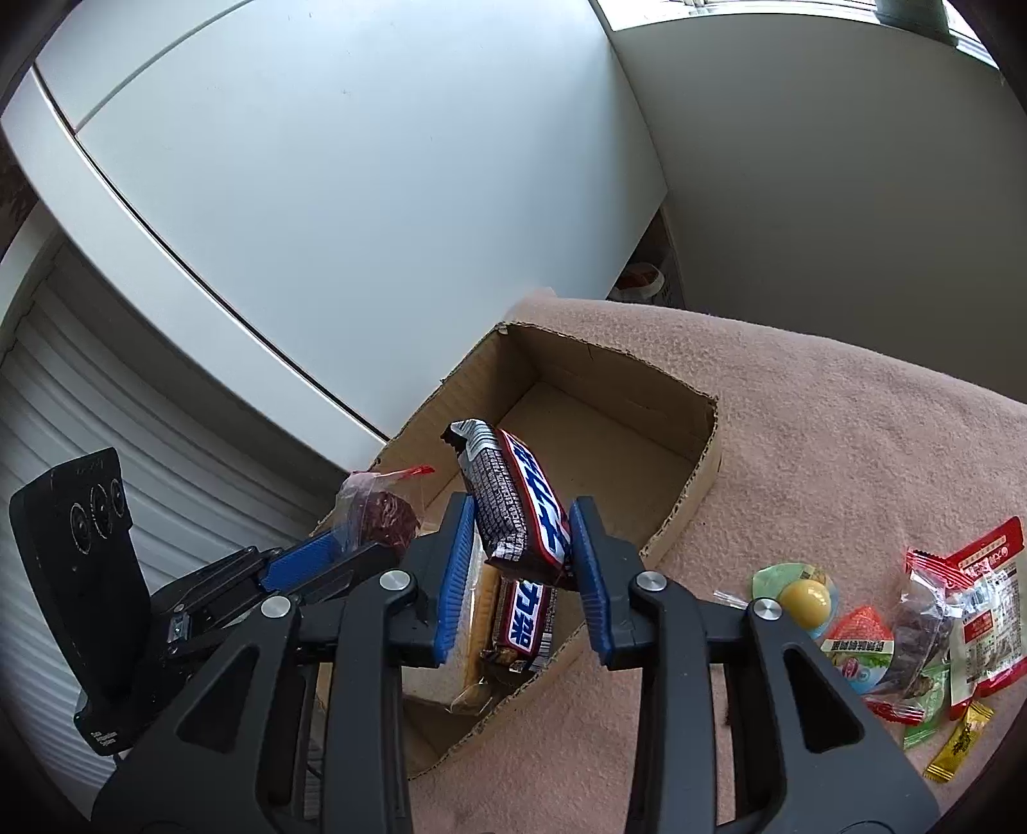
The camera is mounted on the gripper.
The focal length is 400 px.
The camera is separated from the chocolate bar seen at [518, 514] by 10.7 cm.
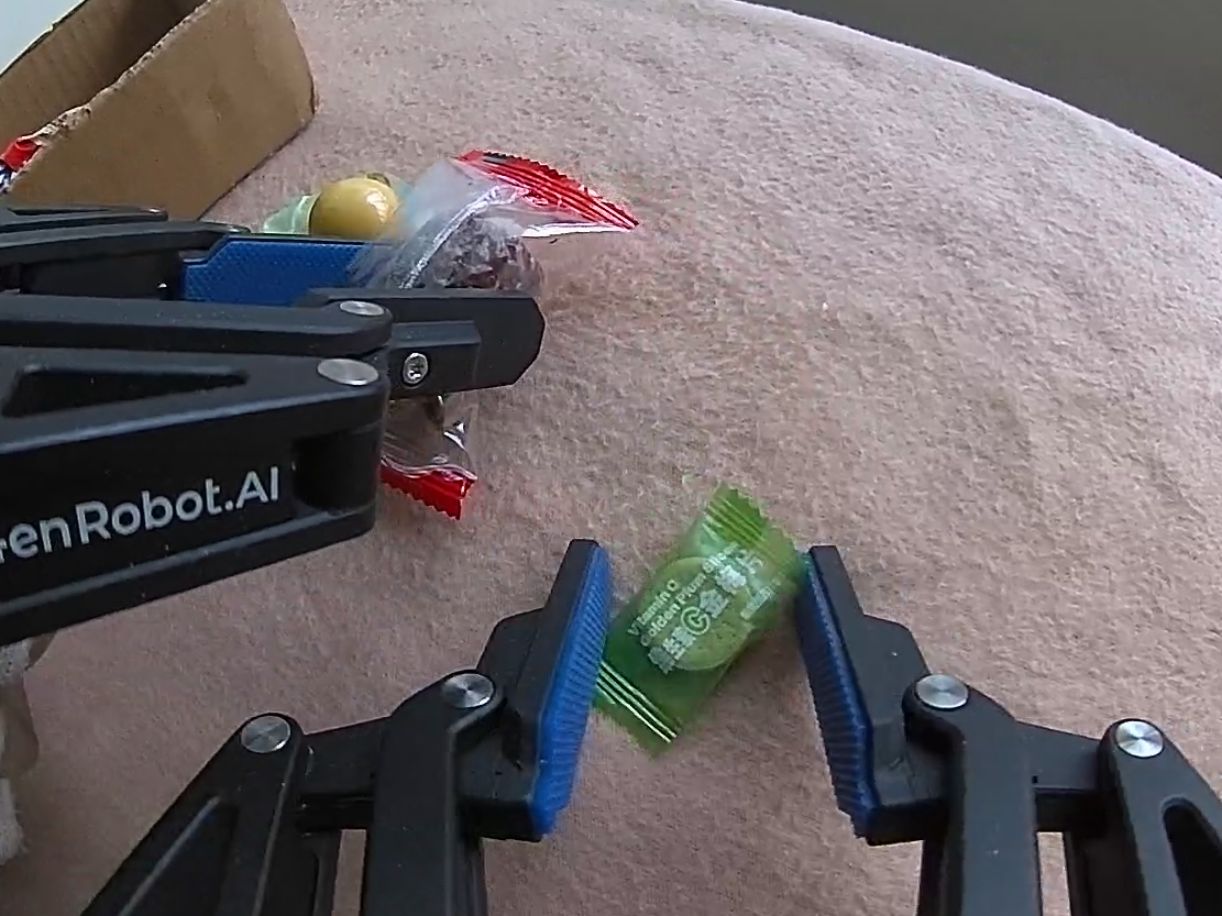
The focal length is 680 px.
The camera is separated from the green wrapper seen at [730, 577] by 11.7 cm.
